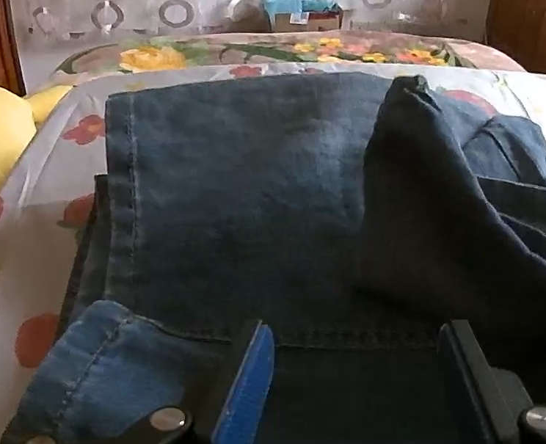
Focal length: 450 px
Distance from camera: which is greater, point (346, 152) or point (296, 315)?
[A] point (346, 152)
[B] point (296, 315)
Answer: [A] point (346, 152)
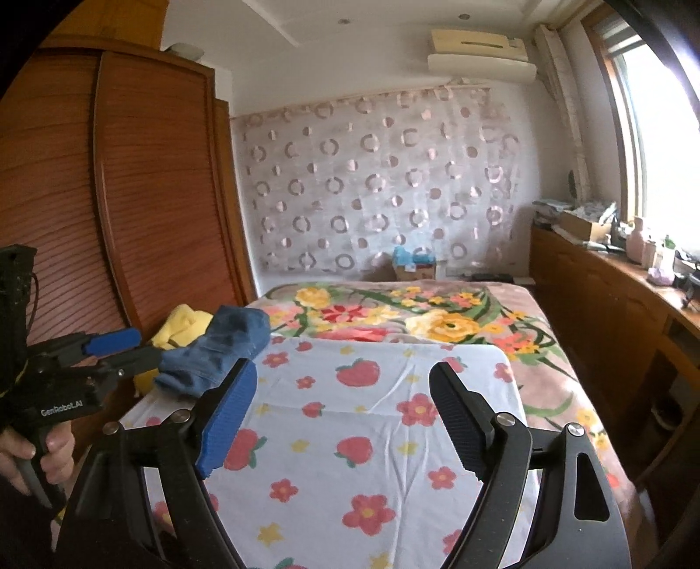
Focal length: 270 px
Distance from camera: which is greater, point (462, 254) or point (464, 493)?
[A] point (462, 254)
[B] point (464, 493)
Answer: [A] point (462, 254)
